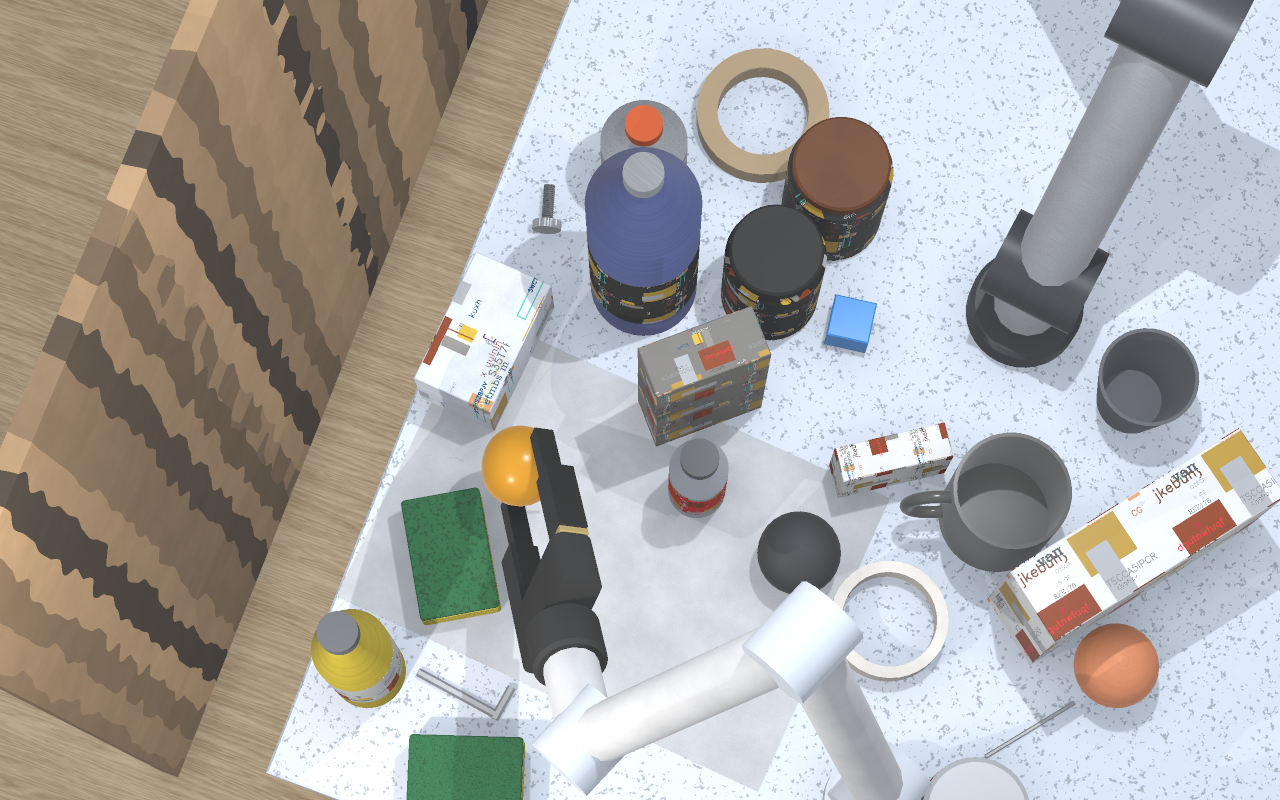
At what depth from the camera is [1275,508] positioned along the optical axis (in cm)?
223.9

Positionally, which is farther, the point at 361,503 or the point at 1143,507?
the point at 361,503

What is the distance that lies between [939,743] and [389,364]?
1.095 m

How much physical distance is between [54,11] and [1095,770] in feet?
5.351

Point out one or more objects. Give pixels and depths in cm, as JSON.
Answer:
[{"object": "ball", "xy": [1116, 665], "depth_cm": 214.5}, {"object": "hex key", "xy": [467, 697], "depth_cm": 220.0}]

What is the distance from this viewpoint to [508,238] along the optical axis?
90.15 inches

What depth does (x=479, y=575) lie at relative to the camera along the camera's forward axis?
7.198ft

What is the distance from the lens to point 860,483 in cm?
219.7

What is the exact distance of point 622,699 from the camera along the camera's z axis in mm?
1890

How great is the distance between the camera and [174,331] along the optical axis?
2.323 meters

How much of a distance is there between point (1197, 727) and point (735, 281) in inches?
20.26

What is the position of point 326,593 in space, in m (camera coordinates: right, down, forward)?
(-0.347, 0.214, 3.050)

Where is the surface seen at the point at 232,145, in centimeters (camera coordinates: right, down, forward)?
(-34.0, -21.2, 229.7)

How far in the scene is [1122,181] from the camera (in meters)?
1.979

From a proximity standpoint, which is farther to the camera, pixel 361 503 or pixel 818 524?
pixel 361 503

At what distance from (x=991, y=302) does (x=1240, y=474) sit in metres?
0.262

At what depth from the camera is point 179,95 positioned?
209.2 cm

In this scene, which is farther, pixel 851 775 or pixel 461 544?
pixel 461 544
